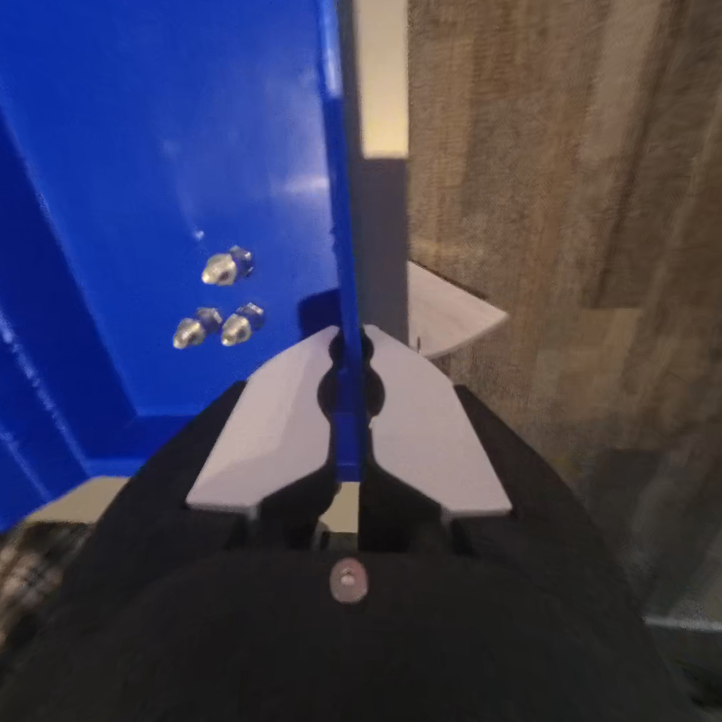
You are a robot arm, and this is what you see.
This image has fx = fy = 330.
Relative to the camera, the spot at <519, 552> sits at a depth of 6 centimeters.
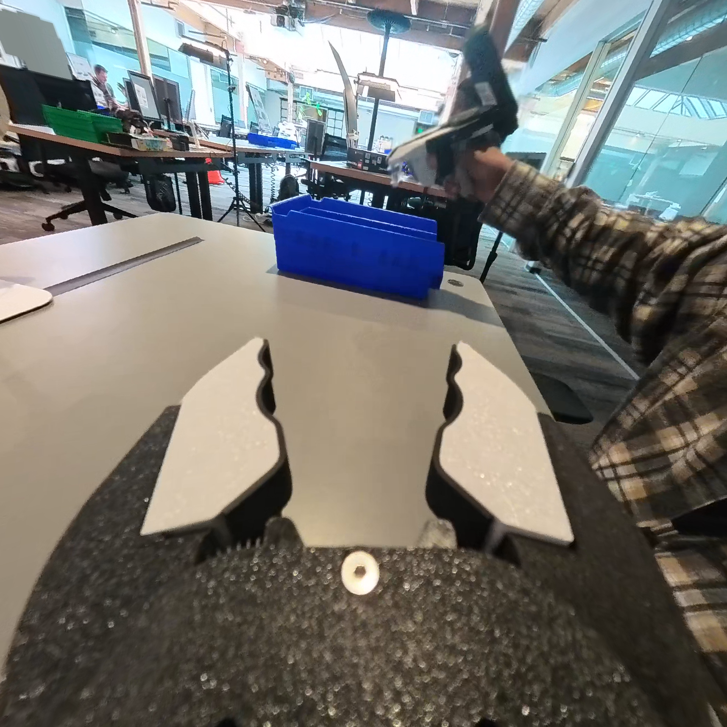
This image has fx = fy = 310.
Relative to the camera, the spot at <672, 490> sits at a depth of 23 centimeters.
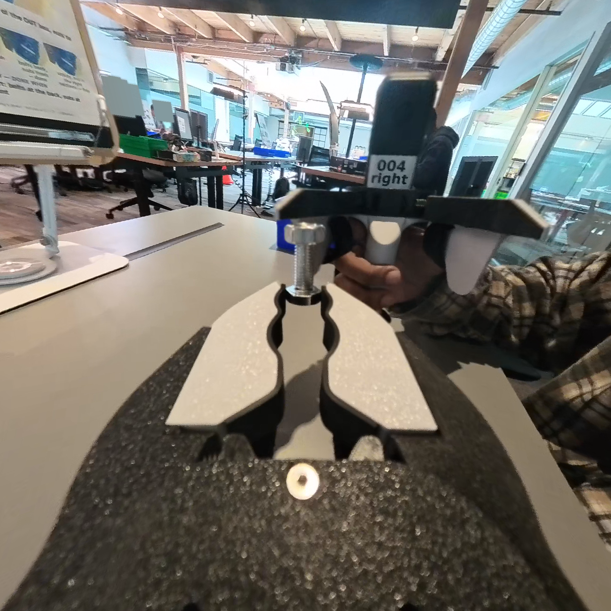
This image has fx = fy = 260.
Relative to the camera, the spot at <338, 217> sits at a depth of 19 centimeters.
